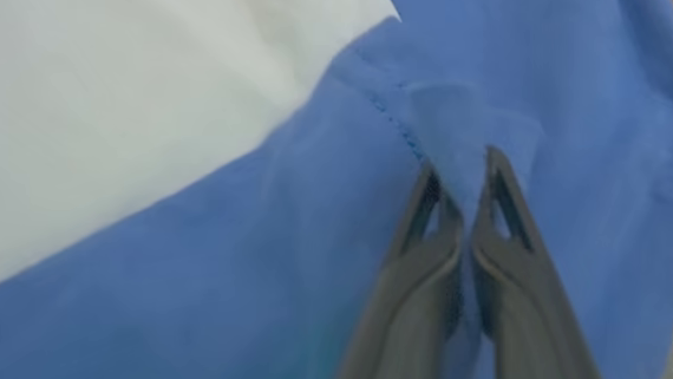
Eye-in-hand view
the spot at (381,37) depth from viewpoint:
0.158 m
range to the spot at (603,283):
0.152 m
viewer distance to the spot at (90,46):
0.149 m
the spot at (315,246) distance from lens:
0.136 m
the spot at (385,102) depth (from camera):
0.147 m
